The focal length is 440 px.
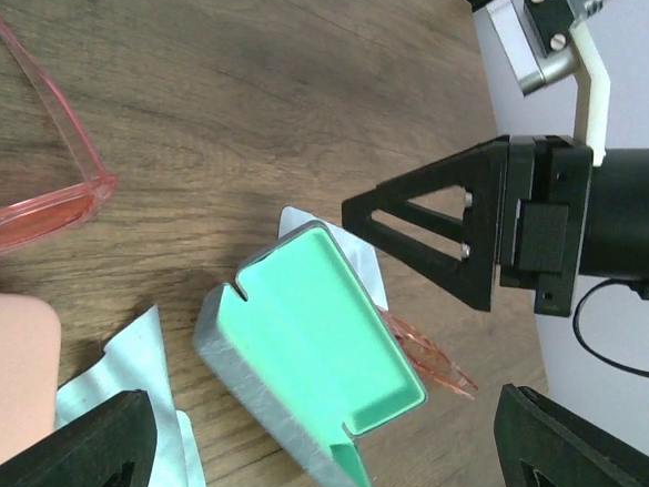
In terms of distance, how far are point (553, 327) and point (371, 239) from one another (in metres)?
0.611

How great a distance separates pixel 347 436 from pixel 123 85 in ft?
0.873

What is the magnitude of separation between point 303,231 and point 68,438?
0.613 ft

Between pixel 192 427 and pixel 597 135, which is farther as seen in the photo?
pixel 192 427

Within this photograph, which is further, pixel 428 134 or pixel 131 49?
pixel 428 134

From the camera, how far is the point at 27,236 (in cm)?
19.5

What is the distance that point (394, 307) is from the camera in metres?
0.405

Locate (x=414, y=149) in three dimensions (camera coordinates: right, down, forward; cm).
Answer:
(10.1, -10.6, 49.1)

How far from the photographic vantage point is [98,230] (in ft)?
0.755

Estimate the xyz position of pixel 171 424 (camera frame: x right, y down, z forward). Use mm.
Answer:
(-81, 96, 227)

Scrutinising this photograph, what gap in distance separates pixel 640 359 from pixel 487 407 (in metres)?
0.294

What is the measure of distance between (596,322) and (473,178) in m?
0.616

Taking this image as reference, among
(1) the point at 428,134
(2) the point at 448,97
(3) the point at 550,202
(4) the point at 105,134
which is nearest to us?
(3) the point at 550,202

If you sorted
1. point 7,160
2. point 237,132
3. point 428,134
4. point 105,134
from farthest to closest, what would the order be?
point 428,134
point 237,132
point 105,134
point 7,160

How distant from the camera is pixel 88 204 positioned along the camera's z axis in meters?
0.202

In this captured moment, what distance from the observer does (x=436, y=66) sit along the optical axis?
0.579m

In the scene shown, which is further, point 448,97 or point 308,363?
point 448,97

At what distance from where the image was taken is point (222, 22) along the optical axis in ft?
1.062

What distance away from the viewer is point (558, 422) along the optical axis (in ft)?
0.237

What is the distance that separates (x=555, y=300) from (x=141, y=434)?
0.150 meters

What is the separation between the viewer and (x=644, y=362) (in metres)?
0.615

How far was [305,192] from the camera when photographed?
1.151 ft

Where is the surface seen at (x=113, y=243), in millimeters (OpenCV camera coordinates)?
(-115, 0, 235)
